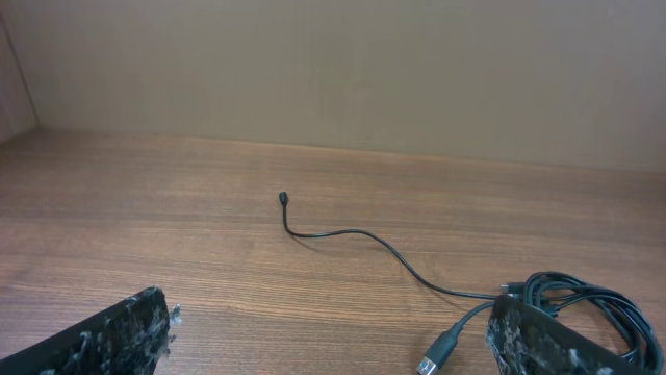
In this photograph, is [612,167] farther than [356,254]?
Yes

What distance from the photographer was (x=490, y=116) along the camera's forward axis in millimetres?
588

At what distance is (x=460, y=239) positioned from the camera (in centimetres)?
41.2

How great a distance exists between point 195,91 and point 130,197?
23.4cm

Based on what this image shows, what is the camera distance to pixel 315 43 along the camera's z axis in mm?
538

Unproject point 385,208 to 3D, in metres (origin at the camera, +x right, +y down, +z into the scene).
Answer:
(0.070, 0.027, 0.458)

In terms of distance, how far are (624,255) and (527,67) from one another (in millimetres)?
314

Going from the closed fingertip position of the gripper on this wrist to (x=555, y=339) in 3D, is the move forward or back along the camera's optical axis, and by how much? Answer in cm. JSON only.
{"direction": "back", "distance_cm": 2.6}

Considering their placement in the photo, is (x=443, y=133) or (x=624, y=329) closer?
(x=624, y=329)

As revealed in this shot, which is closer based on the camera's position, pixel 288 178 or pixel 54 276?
pixel 54 276

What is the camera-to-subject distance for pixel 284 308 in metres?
0.30

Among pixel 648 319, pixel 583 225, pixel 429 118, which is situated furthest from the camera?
pixel 429 118

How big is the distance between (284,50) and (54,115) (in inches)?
17.54

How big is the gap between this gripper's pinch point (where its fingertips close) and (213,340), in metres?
0.22

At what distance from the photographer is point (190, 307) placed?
29.5 cm

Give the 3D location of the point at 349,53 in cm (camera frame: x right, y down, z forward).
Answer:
(2.5, -21.8, 54.4)

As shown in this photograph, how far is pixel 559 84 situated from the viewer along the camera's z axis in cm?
55.8

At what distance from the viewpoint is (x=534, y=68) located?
1.789 ft

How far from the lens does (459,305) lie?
1.050 feet

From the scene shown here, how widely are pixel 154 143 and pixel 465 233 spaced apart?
1.713ft

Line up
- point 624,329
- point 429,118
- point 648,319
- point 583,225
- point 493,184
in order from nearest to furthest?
point 624,329 < point 648,319 < point 583,225 < point 493,184 < point 429,118

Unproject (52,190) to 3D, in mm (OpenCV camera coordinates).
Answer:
(-368, 2, 437)

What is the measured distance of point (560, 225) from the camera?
45.3 centimetres

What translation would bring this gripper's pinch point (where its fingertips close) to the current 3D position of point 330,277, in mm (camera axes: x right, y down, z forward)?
(-2, 56, 245)

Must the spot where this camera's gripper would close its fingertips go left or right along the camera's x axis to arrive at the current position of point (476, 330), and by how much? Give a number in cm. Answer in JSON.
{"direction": "right", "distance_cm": 12.7}

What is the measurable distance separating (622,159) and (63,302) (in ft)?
2.81

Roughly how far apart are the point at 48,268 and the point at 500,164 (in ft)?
2.17
